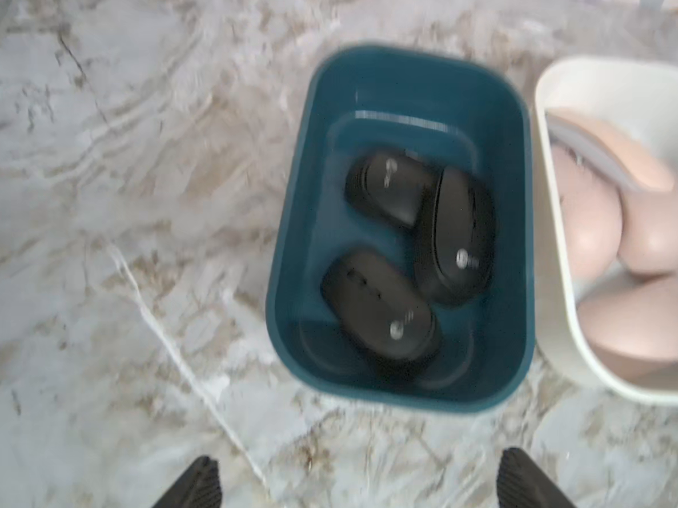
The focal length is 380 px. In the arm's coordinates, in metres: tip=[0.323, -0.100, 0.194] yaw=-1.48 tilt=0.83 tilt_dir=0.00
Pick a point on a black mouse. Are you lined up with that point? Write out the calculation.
Black mouse: at (386, 317)
Going straight down, the gripper lands at: (326, 433)
Offset right in the image ≈ 0.037 m
Offset up in the image ≈ 0.069 m
Image right, in the arm's axes = (cos(yaw), sin(yaw)) = (cos(-1.48), sin(-1.48)) = (0.091, -0.996)
Image up, in the arm's axes = (-sin(yaw), cos(yaw)) = (0.996, 0.091)
Move = offset right · image right + offset up · image up = 0.037 · (0.091, -0.996) + 0.069 · (0.996, 0.091) = (0.072, -0.031) m
New position = tip + move = (0.323, -0.100) + (0.072, -0.031) = (0.395, -0.131) m
Distance to move = √(0.072² + (-0.031)²) = 0.078 m
Lined up (within 0.02 m)? 0.078 ≥ 0.02, so no
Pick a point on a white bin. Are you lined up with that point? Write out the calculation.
White bin: at (653, 98)
Going straight down, the gripper lands at: (326, 433)
Offset right in the image ≈ 0.268 m
Offset up in the image ≈ 0.244 m
Image right, in the arm's axes = (cos(yaw), sin(yaw)) = (cos(-1.48), sin(-1.48)) = (0.091, -0.996)
Image up, in the arm's axes = (-sin(yaw), cos(yaw)) = (0.996, 0.091)
Move = offset right · image right + offset up · image up = 0.268 · (0.091, -0.996) + 0.244 · (0.996, 0.091) = (0.267, -0.245) m
New position = tip + move = (0.323, -0.100) + (0.267, -0.245) = (0.590, -0.345) m
Distance to move = √(0.267² + (-0.245)²) = 0.362 m
Lined up (within 0.02 m)? 0.362 ≥ 0.02, so no
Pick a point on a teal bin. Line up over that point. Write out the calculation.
Teal bin: at (440, 108)
Going straight down, the gripper lands at: (326, 433)
Offset right in the image ≈ 0.090 m
Offset up in the image ≈ 0.239 m
Image right, in the arm's axes = (cos(yaw), sin(yaw)) = (cos(-1.48), sin(-1.48)) = (0.091, -0.996)
Image up, in the arm's axes = (-sin(yaw), cos(yaw)) = (0.996, 0.091)
Move = offset right · image right + offset up · image up = 0.090 · (0.091, -0.996) + 0.239 · (0.996, 0.091) = (0.246, -0.068) m
New position = tip + move = (0.323, -0.100) + (0.246, -0.068) = (0.569, -0.168) m
Distance to move = √(0.246² + (-0.068)²) = 0.255 m
Already lined up (within 0.02 m)? 0.255 ≥ 0.02, so no
